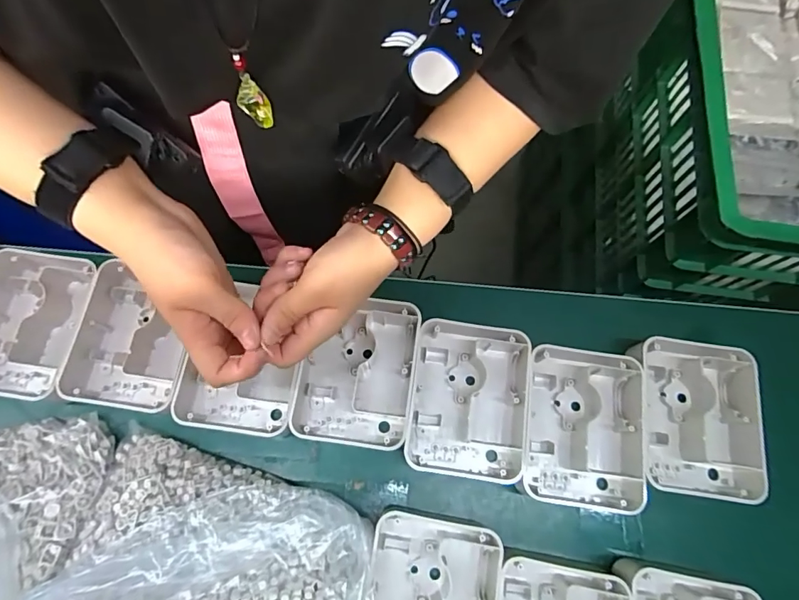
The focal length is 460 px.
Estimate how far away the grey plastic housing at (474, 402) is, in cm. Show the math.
Opposite edges: (478, 325), (459, 476)
Real span ~ 13.6 cm
Apparent span = sqrt((478 - 459)**2 + (476 - 325)**2) = 152 px
Distance = focal length * real span / apparent span = 460 * 13.6 / 152 = 41.2 cm
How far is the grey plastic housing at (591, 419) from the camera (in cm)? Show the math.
Opposite edges: (584, 350), (584, 508)
Real span ~ 13.5 cm
Apparent span = 508 - 350 = 158 px
Distance = focal length * real span / apparent span = 460 * 13.5 / 158 = 39.3 cm
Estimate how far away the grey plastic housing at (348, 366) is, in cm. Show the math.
Opposite edges: (372, 298), (350, 445)
Real span ~ 13.3 cm
Apparent span = sqrt((372 - 350)**2 + (445 - 298)**2) = 149 px
Distance = focal length * real span / apparent span = 460 * 13.3 / 149 = 41.1 cm
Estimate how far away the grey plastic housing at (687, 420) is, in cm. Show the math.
Opposite edges: (696, 342), (696, 496)
Real span ~ 13.5 cm
Apparent span = 496 - 342 = 154 px
Distance = focal length * real span / apparent span = 460 * 13.5 / 154 = 40.3 cm
